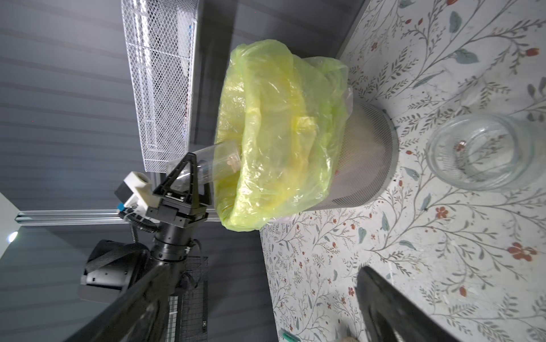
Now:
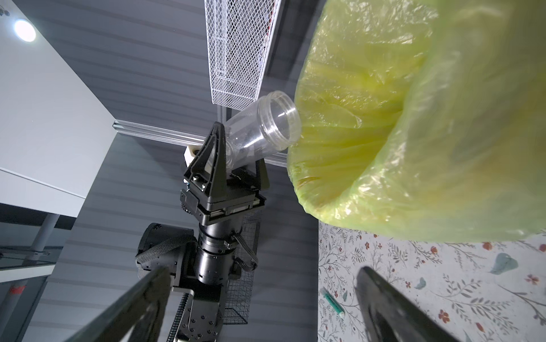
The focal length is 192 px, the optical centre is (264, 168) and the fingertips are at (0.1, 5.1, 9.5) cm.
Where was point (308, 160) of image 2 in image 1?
[229, 197]
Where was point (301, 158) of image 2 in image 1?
[224, 197]
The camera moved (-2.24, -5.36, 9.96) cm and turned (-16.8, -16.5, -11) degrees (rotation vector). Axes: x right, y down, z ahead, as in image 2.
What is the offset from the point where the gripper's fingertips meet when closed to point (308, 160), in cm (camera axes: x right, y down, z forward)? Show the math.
In image 1: (229, 197)
Lens distortion: small, but non-square pixels can throw off triangulation
Depth by eye ≈ 28.8 cm
Right of the camera = (x − centre x) × depth ÷ focal length = (308 − 264) × 28.8 ÷ 192 = 6.6 cm
Down from the camera = (y − centre y) × depth ÷ focal length = (160 − 168) × 28.8 ÷ 192 = -1.2 cm
From the fingertips = (right, down, depth) − fingertips = (6.6, -1.2, 28.8) − (0.1, 5.1, 9.5) = (6.5, -6.3, 19.3) cm
Between the fingers? no
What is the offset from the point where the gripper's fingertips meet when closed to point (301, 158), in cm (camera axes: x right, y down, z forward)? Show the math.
In image 1: (224, 197)
Lens distortion: small, but non-square pixels can throw off triangulation
Depth by eye ≈ 29.6 cm
Right of the camera = (x − centre x) × depth ÷ focal length = (301 − 264) × 29.6 ÷ 192 = 5.7 cm
Down from the camera = (y − centre y) × depth ÷ focal length = (158 − 168) × 29.6 ÷ 192 = -1.5 cm
From the fingertips = (right, down, depth) − fingertips = (5.7, -1.5, 29.6) − (0.1, 5.1, 9.5) = (5.6, -6.6, 20.1) cm
Between the fingers? no
